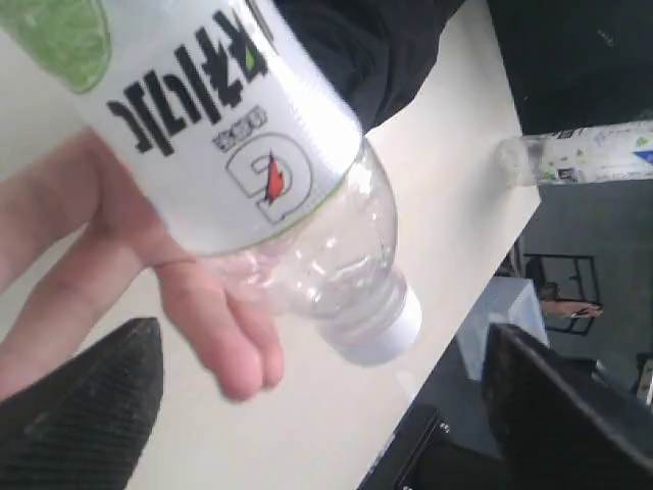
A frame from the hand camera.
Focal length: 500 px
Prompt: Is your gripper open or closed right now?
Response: My gripper is open, with its two dark fingers spread apart.

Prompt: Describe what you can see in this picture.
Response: A person's hand holds a tilted clear bottle with a green and white label and a white cap over a pale surface, with another bottle at the right and your dark gripper fingers at the bottom corners.

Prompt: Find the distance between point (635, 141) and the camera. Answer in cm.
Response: 49.9

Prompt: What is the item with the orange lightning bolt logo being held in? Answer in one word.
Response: Hand

